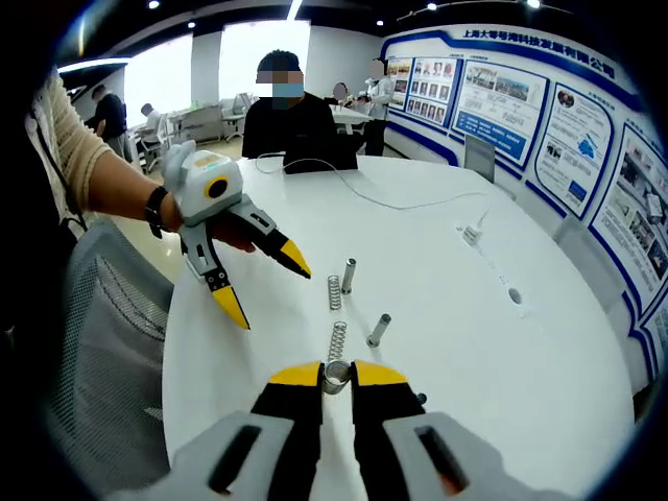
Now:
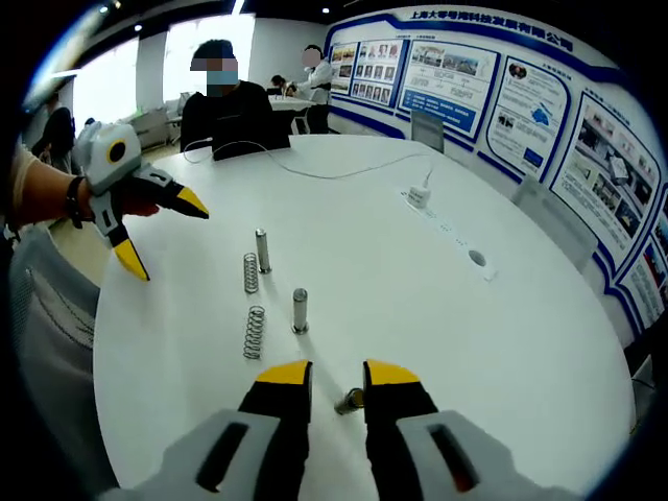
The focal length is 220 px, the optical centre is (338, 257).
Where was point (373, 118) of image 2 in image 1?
[427, 137]
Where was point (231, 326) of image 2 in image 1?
[316, 335]
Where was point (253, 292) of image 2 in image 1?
[335, 309]
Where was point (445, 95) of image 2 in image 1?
[497, 120]
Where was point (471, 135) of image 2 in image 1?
[520, 163]
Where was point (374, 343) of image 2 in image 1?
[427, 360]
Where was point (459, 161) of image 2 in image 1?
[508, 190]
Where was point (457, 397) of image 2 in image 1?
[482, 410]
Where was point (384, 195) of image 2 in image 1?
[443, 230]
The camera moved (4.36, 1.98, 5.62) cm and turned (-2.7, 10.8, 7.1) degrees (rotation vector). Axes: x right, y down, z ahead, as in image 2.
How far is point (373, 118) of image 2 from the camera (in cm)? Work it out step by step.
Same point in image 1: (427, 137)
Lens distortion: too large to triangulate
Estimated depth ≈ 272.6 cm
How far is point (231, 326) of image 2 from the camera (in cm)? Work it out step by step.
Same point in image 1: (316, 335)
Lens distortion: too large to triangulate
Estimated depth ≈ 19.3 cm
